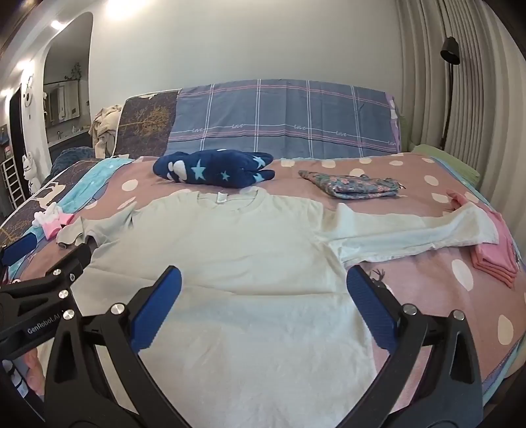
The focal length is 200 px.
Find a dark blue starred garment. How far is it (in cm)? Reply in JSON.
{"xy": [225, 168], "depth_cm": 49.6}
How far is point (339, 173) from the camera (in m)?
0.800
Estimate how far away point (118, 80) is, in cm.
111.2
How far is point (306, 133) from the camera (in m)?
1.081
